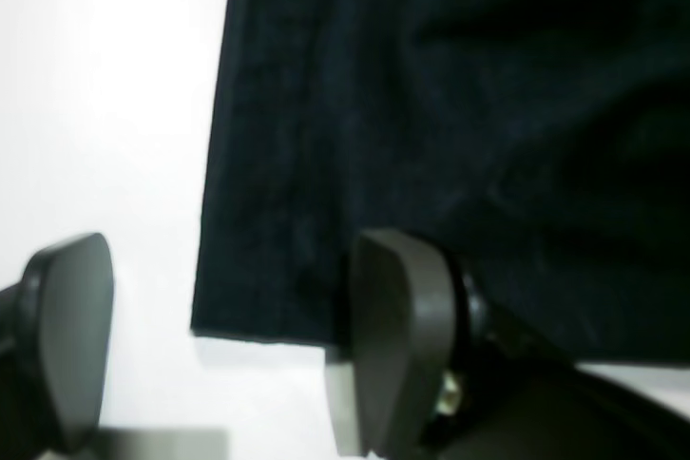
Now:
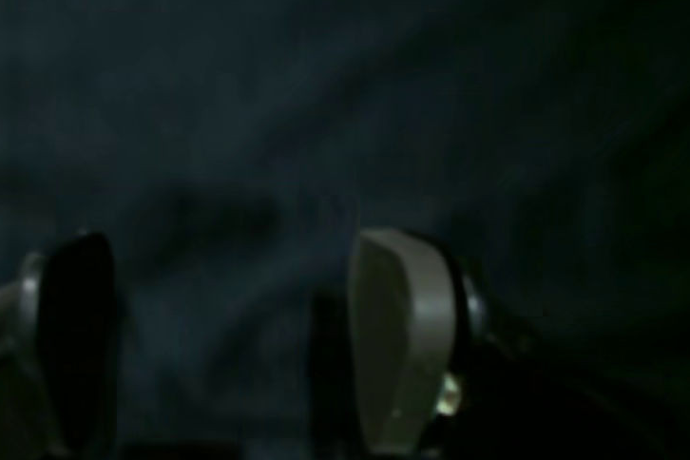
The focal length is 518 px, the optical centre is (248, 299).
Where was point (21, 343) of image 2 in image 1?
on the gripper
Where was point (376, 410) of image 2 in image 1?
on the gripper
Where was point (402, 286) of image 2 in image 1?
on the gripper
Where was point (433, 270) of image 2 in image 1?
on the gripper
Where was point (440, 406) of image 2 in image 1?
on the gripper
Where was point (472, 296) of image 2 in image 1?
on the gripper
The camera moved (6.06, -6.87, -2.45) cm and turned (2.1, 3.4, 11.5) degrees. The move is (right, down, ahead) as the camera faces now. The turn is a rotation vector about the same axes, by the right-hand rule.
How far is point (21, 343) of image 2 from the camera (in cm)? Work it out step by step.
In image 1: it moves with the camera, so can't triangulate
Depth: about 7.7 cm
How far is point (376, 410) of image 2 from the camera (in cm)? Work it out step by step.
In image 1: it moves with the camera, so can't triangulate
Depth: about 9.0 cm
